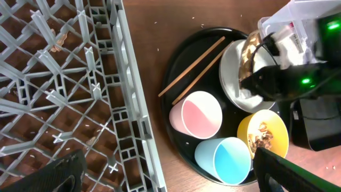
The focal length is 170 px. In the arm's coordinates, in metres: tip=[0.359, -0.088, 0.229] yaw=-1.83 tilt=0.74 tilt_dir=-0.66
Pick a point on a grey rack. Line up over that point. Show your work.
Grey rack: pixel (69, 91)
Spot straight below the gripper: (126, 141)
Offset right in the image ≈ -0.098 m
Offset up in the image ≈ 0.081 m
Image right, in the arm's axes = (cos(yaw), sin(yaw)) = (cos(-1.83), sin(-1.83)) = (-0.256, -0.967)
Image up, in the arm's axes = (-sin(yaw), cos(yaw)) = (0.967, -0.256)
Move = offset right × image right + offset up × image up = -0.098 × (-0.256, -0.967) + 0.081 × (0.967, -0.256) = (0.103, 0.074) m
New position = tip + move = (0.359, -0.088) + (0.103, 0.074) = (0.462, -0.014) m
Length of the move = √(0.103² + 0.074²) = 0.127 m
Lined up already (within 0.02 m)? 0.127 ≥ 0.02, so no
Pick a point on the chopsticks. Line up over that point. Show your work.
Chopsticks: pixel (191, 66)
Spot straight below the gripper: (126, 141)
Offset right in the image ≈ 0.131 m
Offset up in the image ≈ 0.159 m
Image right, in the arm's axes = (cos(yaw), sin(yaw)) = (cos(-1.83), sin(-1.83)) = (-0.256, -0.967)
Image up, in the arm's axes = (-sin(yaw), cos(yaw)) = (0.967, -0.256)
Move = offset right × image right + offset up × image up = 0.131 × (-0.256, -0.967) + 0.159 × (0.967, -0.256) = (0.120, -0.167) m
New position = tip + move = (0.359, -0.088) + (0.120, -0.167) = (0.479, -0.255) m
Length of the move = √(0.120² + (-0.167)²) = 0.206 m
Lined up already (within 0.02 m)? 0.206 ≥ 0.02, so no
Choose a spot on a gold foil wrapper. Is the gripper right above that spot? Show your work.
Gold foil wrapper: pixel (248, 53)
Spot straight below the gripper: (126, 141)
Offset right in the image ≈ 0.221 m
Offset up in the image ≈ 0.173 m
Image right, in the arm's axes = (cos(yaw), sin(yaw)) = (cos(-1.83), sin(-1.83)) = (-0.256, -0.967)
Image up, in the arm's axes = (-sin(yaw), cos(yaw)) = (0.967, -0.256)
Move = offset right × image right + offset up × image up = 0.221 × (-0.256, -0.967) + 0.173 × (0.967, -0.256) = (0.111, -0.258) m
New position = tip + move = (0.359, -0.088) + (0.111, -0.258) = (0.470, -0.346) m
Length of the move = √(0.111² + (-0.258)²) = 0.281 m
Lined up (within 0.02 m)? 0.281 ≥ 0.02, so no
